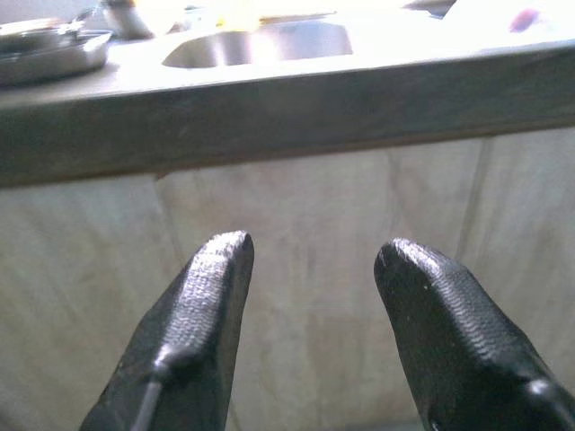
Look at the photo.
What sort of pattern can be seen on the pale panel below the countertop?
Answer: It has faint, streaky vertical markings, a bit like wood grain.
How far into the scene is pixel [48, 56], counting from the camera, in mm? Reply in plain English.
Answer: 399 millimeters from the camera.
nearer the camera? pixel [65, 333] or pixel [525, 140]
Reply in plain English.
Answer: Closer: pixel [525, 140]
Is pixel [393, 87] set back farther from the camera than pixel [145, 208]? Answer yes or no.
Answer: no
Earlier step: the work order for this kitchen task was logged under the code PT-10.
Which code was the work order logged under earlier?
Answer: PT-10
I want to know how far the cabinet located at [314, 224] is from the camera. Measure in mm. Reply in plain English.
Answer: 461 millimeters, roughly.
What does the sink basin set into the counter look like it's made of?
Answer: Shiny metal, probably stainless steel
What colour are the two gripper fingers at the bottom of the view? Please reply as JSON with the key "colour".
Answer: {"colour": "black"}
